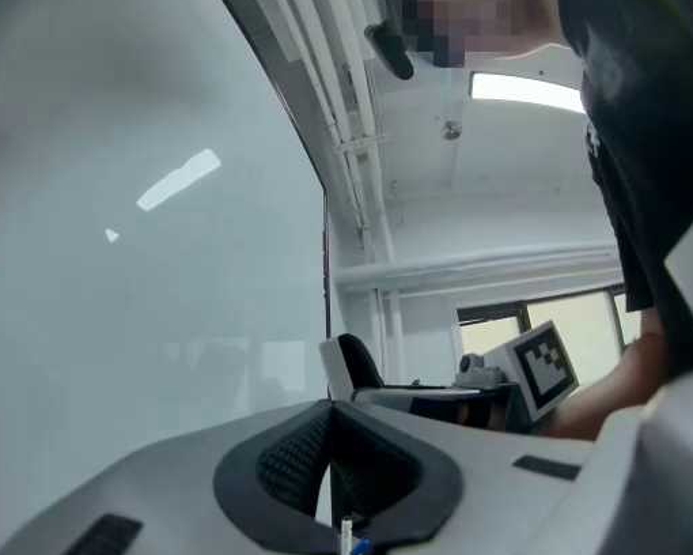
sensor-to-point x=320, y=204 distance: 50 cm
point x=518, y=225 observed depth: 209 cm
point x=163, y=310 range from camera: 10 cm
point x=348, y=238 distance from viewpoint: 243 cm
